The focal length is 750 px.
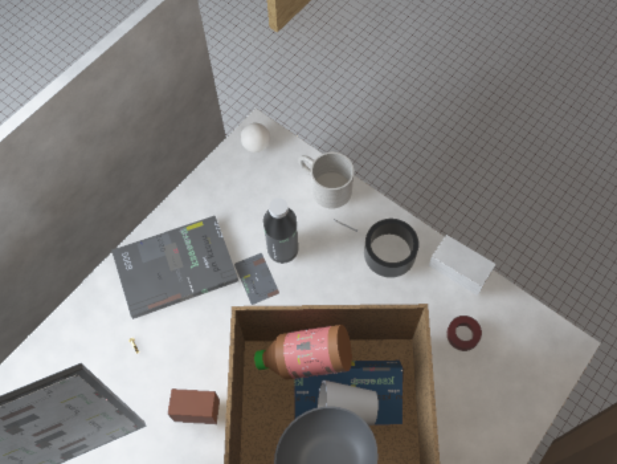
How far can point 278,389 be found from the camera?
126.6 centimetres

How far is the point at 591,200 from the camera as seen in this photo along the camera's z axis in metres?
2.140

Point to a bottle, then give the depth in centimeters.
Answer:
[281, 231], 124.5 centimeters

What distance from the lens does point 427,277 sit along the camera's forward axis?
4.419 ft

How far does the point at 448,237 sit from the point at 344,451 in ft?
1.408

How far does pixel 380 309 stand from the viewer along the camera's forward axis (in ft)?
3.777

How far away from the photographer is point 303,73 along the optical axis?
7.664 feet

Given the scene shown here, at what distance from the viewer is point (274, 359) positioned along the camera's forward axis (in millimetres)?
1144

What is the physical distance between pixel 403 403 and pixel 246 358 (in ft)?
0.896

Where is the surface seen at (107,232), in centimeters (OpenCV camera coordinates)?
(-41.3, 0.1, 158.4)

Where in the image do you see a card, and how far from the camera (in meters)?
[256, 279], 1.350 meters

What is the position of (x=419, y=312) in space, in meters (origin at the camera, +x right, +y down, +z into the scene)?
(0.172, 0.125, 1.164)

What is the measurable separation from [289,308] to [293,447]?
20.2cm

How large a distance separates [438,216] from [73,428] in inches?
53.12

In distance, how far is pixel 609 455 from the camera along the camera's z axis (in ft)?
4.090

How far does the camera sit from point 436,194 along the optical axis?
215.5cm
